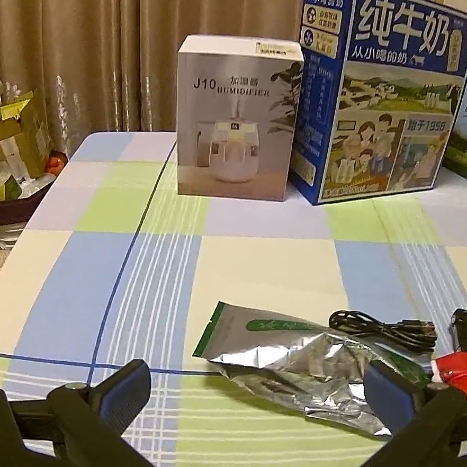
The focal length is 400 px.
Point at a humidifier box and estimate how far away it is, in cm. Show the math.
Pixel: (237, 115)
Edges: (176, 112), (294, 122)
Size in the image = √((294 - 176)² + (122 - 112)²) = 118 px
Physical size ≈ 12.9 cm
Depth = focal length × physical size / size in the image = 400 × 12.9 / 118 = 43.7 cm
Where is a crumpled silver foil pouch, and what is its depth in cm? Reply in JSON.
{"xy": [311, 374], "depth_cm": 26.7}
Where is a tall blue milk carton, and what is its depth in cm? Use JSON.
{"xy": [385, 88], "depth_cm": 40.5}
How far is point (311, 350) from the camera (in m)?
0.270
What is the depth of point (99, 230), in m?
0.409
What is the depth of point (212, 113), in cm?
40.5
